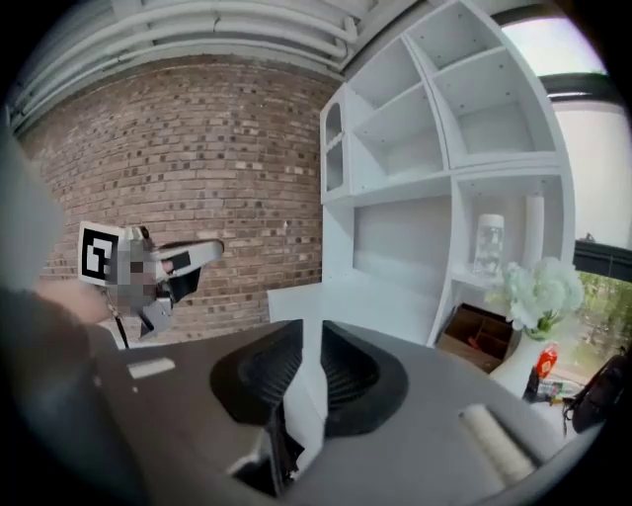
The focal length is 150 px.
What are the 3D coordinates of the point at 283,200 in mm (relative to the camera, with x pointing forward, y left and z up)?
(891, 196, 307)

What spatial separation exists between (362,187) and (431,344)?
0.651m

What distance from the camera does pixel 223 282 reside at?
805 millimetres

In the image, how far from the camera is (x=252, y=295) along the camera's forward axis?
2.930ft

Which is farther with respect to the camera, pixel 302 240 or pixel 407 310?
pixel 302 240

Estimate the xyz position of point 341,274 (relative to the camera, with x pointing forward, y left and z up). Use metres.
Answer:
(0.978, -0.171, -0.166)

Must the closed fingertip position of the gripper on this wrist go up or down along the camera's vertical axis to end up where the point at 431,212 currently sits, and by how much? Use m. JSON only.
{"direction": "up", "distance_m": 0.210}

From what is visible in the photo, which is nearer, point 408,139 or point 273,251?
point 408,139

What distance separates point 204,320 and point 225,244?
1.715 feet

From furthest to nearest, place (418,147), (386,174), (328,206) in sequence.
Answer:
(328,206), (386,174), (418,147)

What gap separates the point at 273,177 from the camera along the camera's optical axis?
2.754 feet

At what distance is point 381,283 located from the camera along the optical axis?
0.825 m

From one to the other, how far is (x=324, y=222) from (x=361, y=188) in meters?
0.315

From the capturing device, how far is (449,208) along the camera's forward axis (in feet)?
1.516

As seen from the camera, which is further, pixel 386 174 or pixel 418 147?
pixel 386 174

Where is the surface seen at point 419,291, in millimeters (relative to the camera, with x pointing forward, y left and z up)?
(620, -498, -200)

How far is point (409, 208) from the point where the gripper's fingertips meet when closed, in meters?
0.739

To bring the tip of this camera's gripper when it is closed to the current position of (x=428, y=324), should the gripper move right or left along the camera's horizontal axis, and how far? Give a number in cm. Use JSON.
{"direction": "right", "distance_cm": 44.0}

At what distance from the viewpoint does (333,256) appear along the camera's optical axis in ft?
3.063

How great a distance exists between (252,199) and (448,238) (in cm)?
99.6

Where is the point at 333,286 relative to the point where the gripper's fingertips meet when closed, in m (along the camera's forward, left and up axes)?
(0.807, -0.118, -0.176)

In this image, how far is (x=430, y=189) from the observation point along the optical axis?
16.23 inches

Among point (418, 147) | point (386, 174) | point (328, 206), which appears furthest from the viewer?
point (328, 206)

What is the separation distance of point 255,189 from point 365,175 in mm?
615

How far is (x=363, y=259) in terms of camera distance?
3.149ft

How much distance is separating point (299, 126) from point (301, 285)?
1.097 meters

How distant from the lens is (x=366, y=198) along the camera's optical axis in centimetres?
66.2
